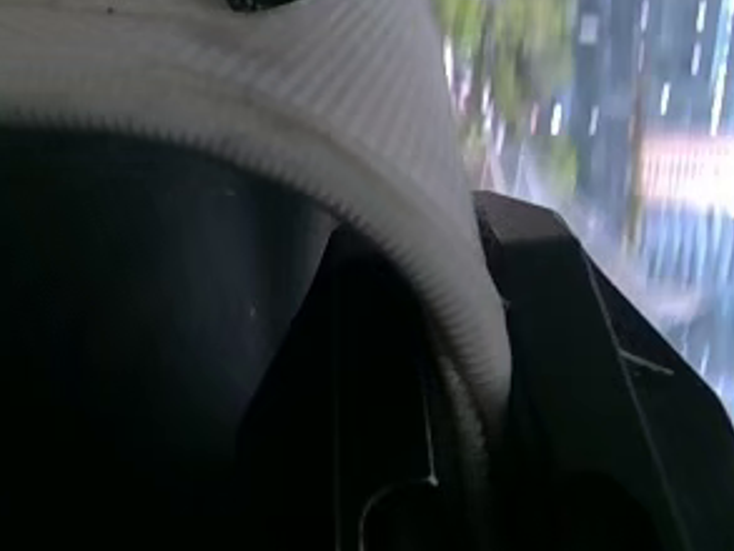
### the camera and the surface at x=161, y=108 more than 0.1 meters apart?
No.

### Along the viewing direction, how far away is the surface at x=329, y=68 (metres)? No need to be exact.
I'd estimate 0.07 meters.

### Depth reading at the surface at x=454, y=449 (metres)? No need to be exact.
The depth is 0.06 meters.

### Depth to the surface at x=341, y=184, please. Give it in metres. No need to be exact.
Depth: 0.06 meters.

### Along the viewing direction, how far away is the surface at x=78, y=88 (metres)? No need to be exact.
0.06 meters.

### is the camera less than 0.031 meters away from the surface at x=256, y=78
No.

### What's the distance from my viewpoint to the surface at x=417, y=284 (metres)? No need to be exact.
It's roughly 0.07 meters from the lens.

